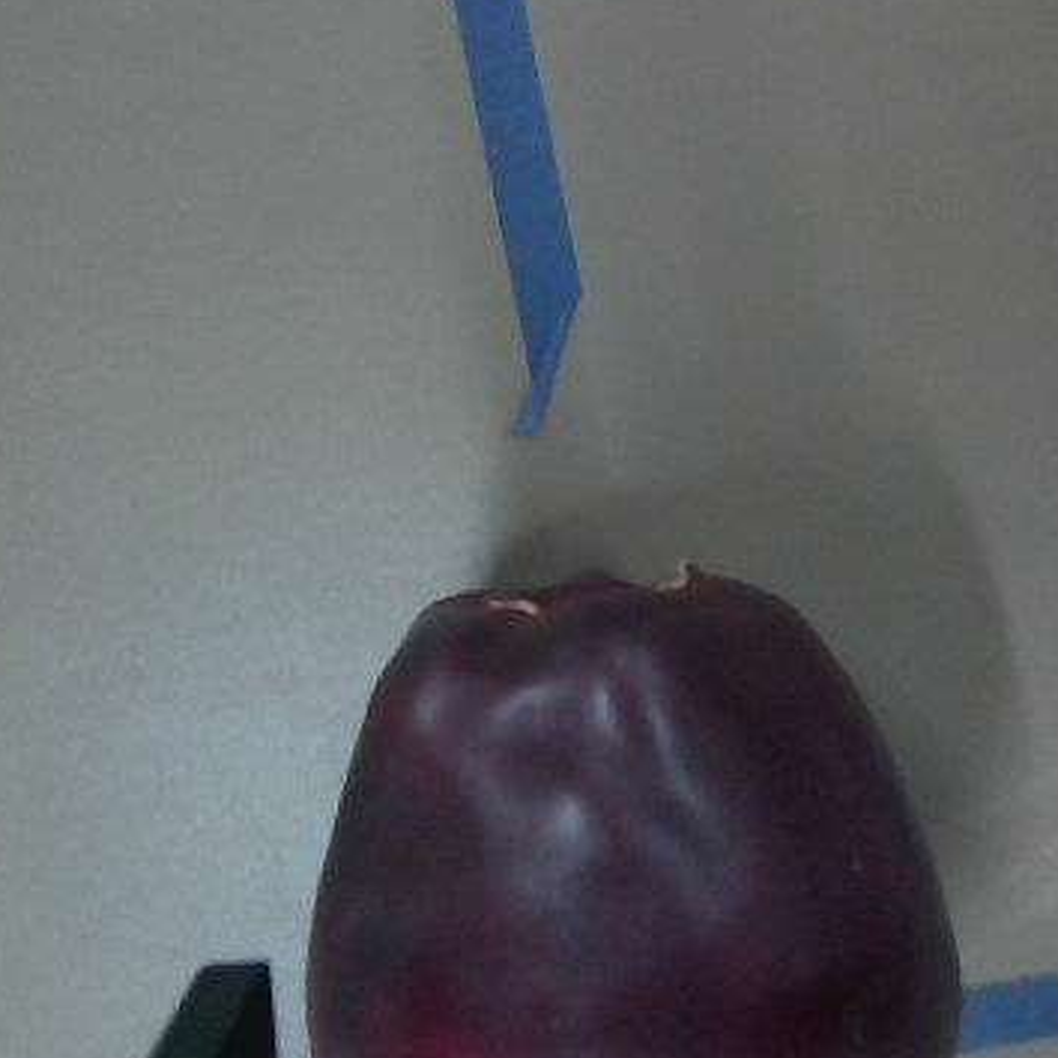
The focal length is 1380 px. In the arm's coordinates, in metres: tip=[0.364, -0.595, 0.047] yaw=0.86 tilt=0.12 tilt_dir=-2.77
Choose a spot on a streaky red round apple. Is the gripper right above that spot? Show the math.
Streaky red round apple: pixel (629, 960)
Where the gripper would land: (691, 994)
Gap right in the picture ≈ -0.006 m
Gap up in the picture ≈ 0.005 m
Picture right, in the arm's axes = (cos(yaw), sin(yaw)) = (cos(0.86), sin(0.86)) = (0.652, 0.758)
Picture up, in the arm's axes = (-sin(yaw), cos(yaw)) = (-0.758, 0.652)
Move = gap right · picture right + gap up · picture up = -0.006 · (0.652, 0.758) + 0.005 · (-0.758, 0.652) = (-0.008, -0.001) m
Target = tip + move = (0.364, -0.595) + (-0.008, -0.001) = (0.356, -0.596) m
Length of the move = √((-0.008)² + (-0.001)²) = 0.008 m
Lined up (within 0.02 m)? 0.008 < 0.02, so yes
